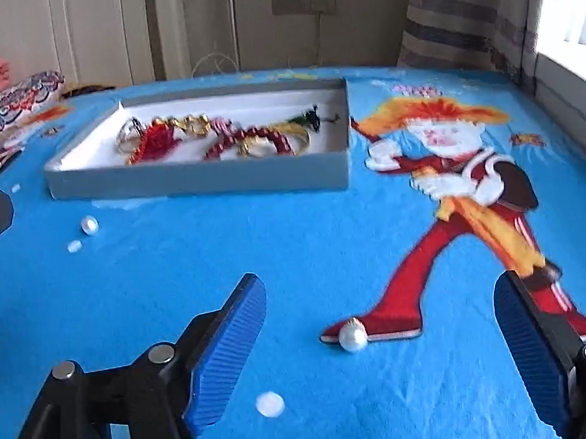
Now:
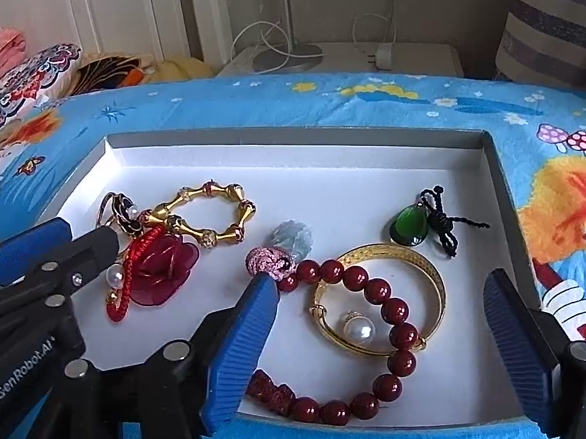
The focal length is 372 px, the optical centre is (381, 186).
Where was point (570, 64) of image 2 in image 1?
[446, 60]
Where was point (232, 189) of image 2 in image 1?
[201, 116]
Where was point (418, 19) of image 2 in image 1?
[341, 48]
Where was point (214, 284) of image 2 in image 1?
[189, 152]
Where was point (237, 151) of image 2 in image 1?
[204, 102]
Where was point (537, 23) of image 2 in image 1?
[420, 34]
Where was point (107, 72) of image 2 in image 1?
hidden
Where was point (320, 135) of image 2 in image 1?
[251, 88]
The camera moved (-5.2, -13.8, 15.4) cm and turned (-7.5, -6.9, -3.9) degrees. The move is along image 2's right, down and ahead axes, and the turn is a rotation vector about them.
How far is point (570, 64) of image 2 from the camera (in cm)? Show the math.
In image 1: (446, 60)
Lens distortion: too large to triangulate
Estimated depth ≈ 47.9 cm
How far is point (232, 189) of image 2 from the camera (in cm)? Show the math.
In image 1: (201, 116)
Lens distortion: too large to triangulate
Estimated depth ≈ 22.1 cm
